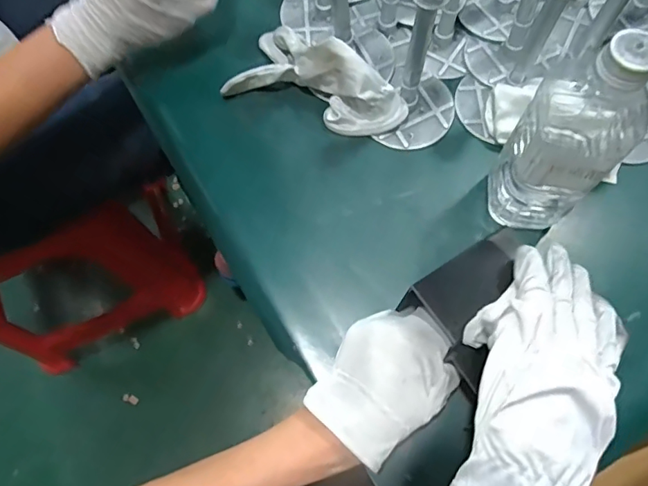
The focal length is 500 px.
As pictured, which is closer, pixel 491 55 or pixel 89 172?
pixel 491 55

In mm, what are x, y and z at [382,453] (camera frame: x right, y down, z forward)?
(41, 148, 353)

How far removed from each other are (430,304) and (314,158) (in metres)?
0.191

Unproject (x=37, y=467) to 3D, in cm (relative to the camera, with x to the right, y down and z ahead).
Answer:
(-63.9, 50.2, 112.1)

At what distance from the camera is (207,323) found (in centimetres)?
119.3

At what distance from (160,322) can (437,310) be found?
0.933 metres

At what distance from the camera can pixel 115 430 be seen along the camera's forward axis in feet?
3.886

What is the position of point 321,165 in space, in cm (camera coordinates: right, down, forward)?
(-0.2, -7.5, 48.7)

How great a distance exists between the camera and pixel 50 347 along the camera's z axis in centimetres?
109.7

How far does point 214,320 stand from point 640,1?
0.994 metres

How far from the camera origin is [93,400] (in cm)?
116.4

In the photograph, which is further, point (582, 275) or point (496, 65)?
point (496, 65)

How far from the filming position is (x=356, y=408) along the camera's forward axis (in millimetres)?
359

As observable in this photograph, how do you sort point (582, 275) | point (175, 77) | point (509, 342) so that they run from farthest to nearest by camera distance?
point (175, 77)
point (582, 275)
point (509, 342)

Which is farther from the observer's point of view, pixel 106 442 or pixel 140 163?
pixel 106 442

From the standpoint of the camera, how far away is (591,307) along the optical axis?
35.9cm

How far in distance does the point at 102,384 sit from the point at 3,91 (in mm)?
886

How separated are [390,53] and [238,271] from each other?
27.0 centimetres

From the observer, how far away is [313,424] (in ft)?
1.228

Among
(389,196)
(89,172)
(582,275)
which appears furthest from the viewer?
(89,172)

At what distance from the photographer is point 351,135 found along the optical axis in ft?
1.621

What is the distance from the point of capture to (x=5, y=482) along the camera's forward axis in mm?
1107

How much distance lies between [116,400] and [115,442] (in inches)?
3.94
